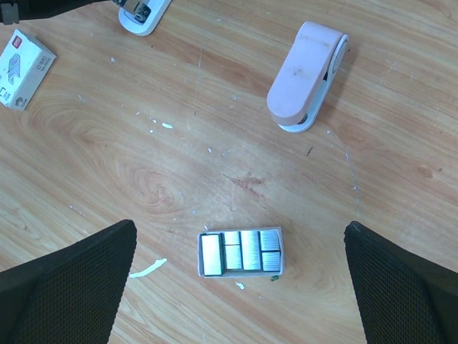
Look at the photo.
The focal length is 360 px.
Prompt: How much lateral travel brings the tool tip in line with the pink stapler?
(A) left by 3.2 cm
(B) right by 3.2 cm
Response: (B) right by 3.2 cm

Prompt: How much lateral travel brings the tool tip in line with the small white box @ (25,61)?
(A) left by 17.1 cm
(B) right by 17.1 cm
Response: (A) left by 17.1 cm

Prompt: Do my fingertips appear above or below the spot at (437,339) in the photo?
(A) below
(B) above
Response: (B) above

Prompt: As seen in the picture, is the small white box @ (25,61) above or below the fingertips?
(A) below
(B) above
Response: (B) above

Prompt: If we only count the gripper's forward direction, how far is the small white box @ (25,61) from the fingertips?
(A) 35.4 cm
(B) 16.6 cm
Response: (B) 16.6 cm

